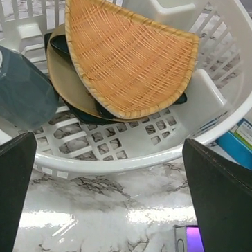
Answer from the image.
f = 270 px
How far does the hand have to reach forward to get level with the grey cup @ 5,84 (meters)?
0.132 m
Is the orange woven wedge @ 130,52 left or right of the gripper, and by how much (meters)?
Right: 0.027 m
Would the gripper have to move left or right to meet the grey cup @ 5,84?
Left
Project the fingertip-to-orange woven wedge @ 130,52 vector onto the approach axis: how long is it (meters)?
0.274 m
